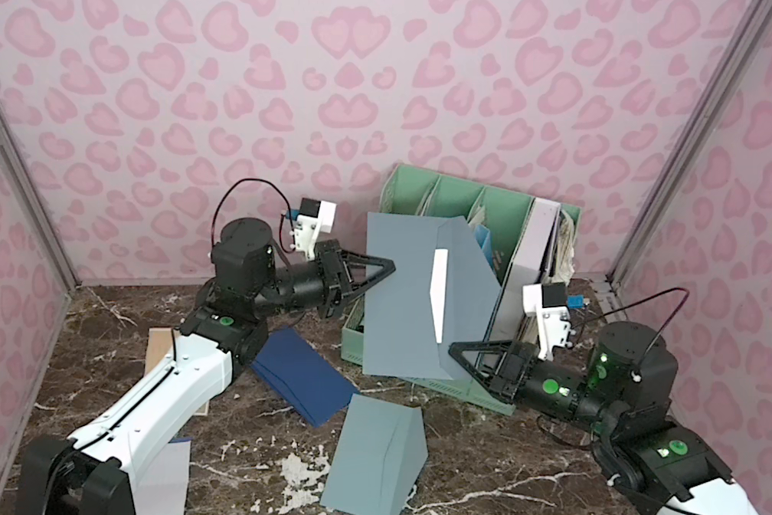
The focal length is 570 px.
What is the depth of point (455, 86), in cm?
96.1
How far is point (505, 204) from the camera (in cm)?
100.7
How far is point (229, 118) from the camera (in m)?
0.997
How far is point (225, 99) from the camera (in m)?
0.974
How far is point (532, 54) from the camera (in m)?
0.920
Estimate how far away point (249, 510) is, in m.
0.910
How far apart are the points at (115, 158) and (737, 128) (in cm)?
105.7
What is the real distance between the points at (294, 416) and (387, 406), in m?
0.168
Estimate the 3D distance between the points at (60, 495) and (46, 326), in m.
0.771
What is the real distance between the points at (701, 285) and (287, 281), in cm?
80.4
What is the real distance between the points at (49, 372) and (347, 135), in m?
0.715
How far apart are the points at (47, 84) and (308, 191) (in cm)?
48.0
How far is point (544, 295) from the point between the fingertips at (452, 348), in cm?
12.2
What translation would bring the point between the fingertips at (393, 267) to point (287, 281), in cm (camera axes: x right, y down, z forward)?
-13.2, 2.2, -5.0
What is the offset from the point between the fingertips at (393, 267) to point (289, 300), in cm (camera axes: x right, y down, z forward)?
-13.0, 4.4, -4.6
